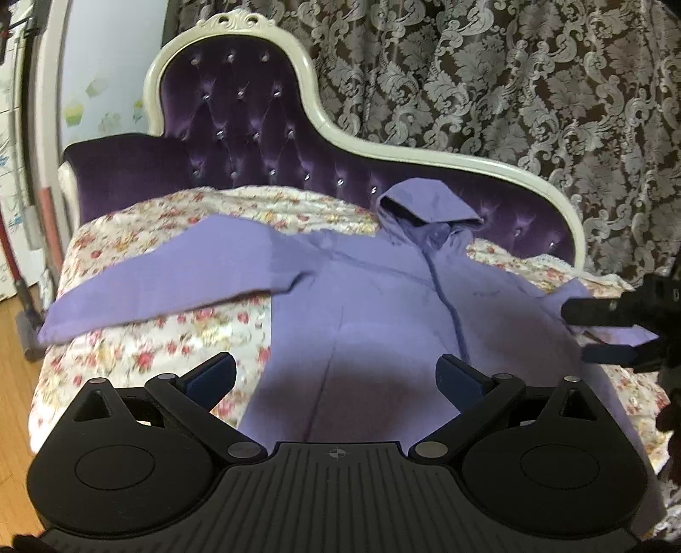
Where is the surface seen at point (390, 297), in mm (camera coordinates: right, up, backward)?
(59, -18, -364)

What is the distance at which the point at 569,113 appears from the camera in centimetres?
49.4

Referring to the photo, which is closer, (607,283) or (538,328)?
(538,328)

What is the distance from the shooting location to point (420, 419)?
0.229m

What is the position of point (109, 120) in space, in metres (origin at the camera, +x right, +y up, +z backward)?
(-0.648, 0.454, -0.616)

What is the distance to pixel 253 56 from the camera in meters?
0.646

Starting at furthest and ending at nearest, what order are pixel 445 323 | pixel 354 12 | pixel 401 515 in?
pixel 354 12
pixel 445 323
pixel 401 515

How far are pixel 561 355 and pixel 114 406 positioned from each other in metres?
0.437

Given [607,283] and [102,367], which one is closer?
[102,367]

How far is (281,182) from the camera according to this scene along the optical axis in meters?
0.797

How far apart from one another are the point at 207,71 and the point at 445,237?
0.725m

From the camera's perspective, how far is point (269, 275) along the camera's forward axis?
12.83 inches

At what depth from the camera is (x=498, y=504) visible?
0.040 m

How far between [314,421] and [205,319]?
0.172 metres

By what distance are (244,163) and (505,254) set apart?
696 mm

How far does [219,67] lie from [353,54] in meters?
0.351

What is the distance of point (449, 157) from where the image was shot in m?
0.677

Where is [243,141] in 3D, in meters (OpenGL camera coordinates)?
(-0.255, 0.372, -0.746)

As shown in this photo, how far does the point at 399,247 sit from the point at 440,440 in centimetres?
47.2

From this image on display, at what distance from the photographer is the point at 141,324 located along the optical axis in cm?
29.7

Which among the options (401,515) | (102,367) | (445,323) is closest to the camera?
(401,515)

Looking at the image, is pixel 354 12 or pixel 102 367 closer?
pixel 102 367

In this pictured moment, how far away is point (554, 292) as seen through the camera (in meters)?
0.437
